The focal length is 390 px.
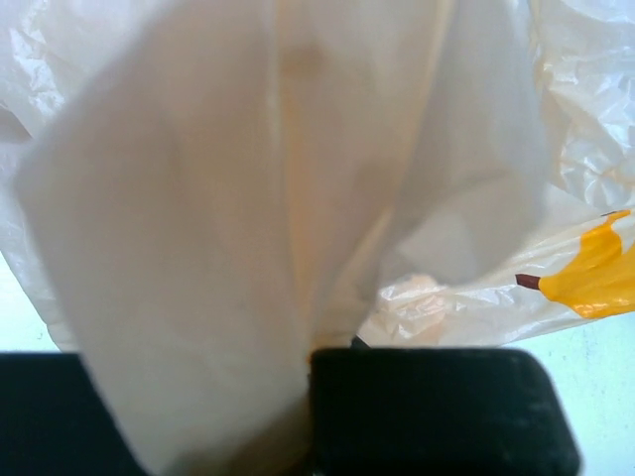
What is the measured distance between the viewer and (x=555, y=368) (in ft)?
0.949

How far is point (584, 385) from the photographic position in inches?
11.87

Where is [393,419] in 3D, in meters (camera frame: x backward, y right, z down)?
(-0.044, 0.009, 0.020)

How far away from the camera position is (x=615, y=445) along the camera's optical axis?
0.307m

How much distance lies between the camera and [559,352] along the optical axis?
294mm

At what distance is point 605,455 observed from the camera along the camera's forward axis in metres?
0.300

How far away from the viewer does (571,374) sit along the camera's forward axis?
0.297 meters

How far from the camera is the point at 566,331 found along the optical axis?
0.300 meters

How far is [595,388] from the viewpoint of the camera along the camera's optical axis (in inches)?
12.06

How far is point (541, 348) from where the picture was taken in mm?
286
